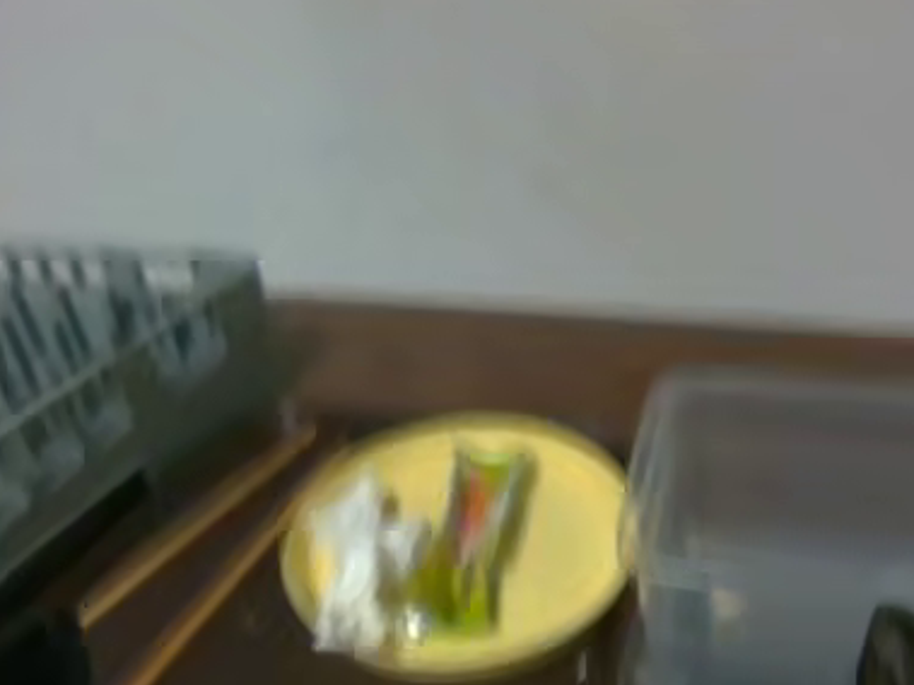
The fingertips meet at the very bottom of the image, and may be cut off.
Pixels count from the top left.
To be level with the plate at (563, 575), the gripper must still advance 240 millimeters.
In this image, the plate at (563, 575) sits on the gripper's right.
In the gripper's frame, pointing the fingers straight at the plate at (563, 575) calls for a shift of 48 millimeters right and 175 millimeters down.
